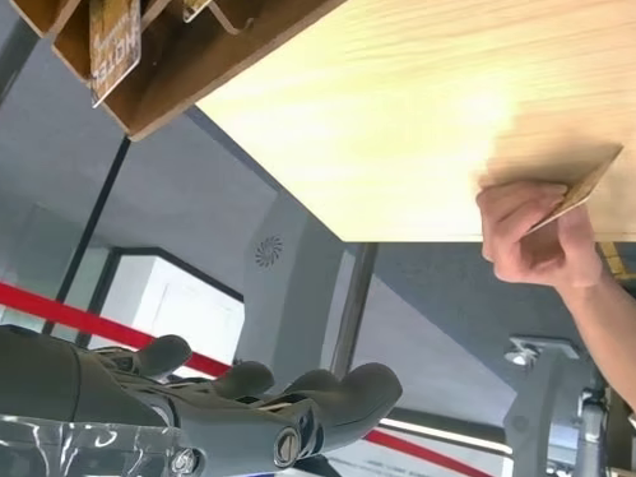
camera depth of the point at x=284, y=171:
21.9 in
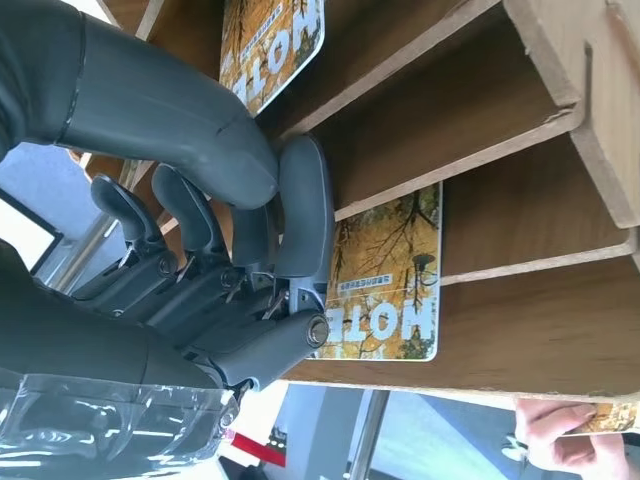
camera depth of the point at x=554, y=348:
4.5 in
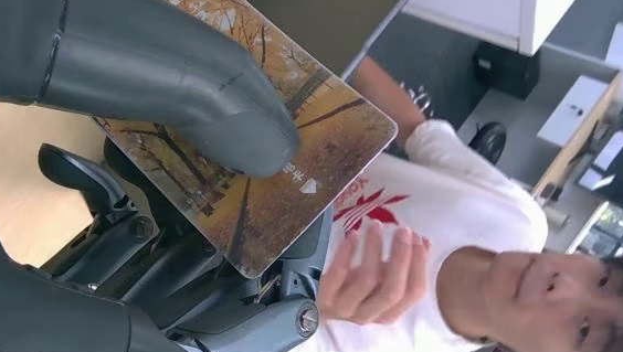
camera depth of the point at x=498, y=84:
102.6 in
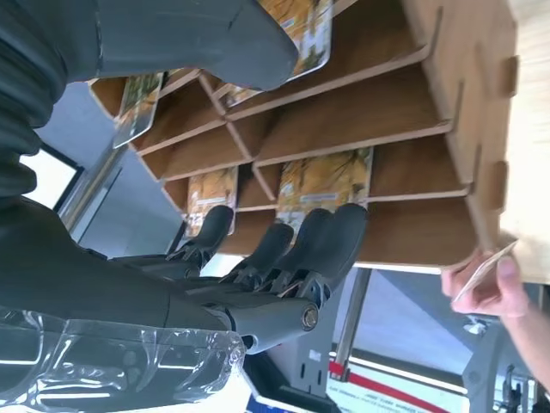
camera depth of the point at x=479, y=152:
5.4 in
